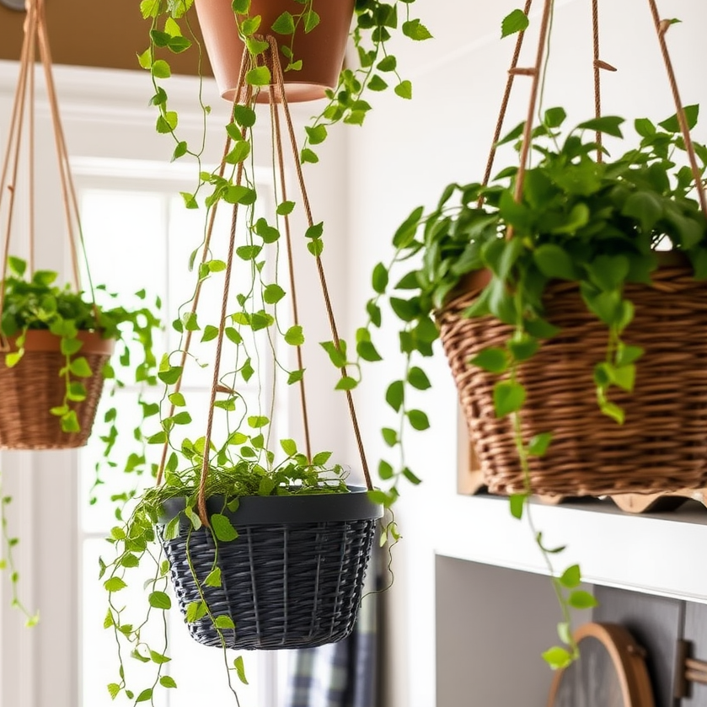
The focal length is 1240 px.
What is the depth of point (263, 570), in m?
1.077
